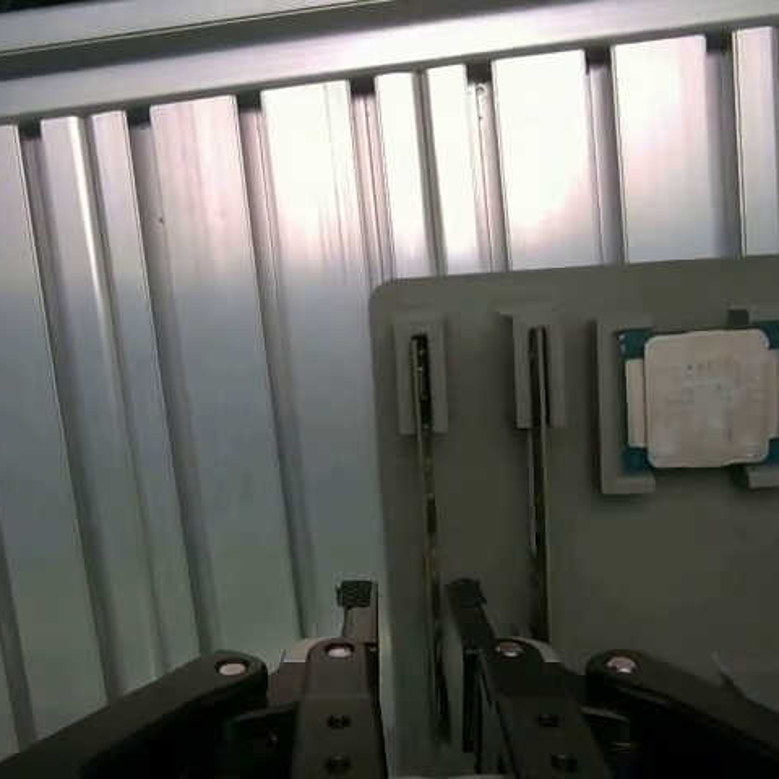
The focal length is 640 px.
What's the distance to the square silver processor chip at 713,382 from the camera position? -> 20.0cm
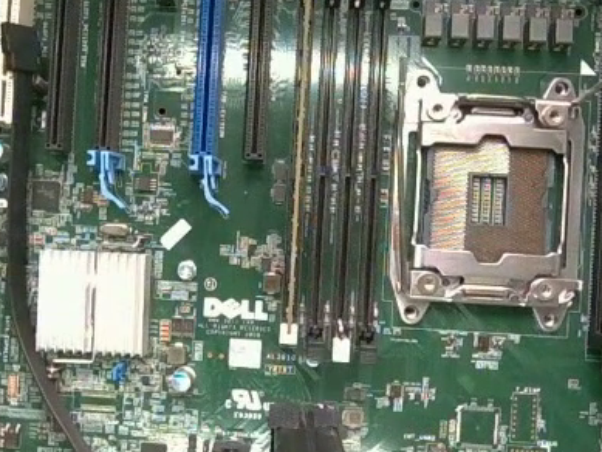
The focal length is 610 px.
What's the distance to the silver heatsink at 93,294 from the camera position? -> 24.4cm
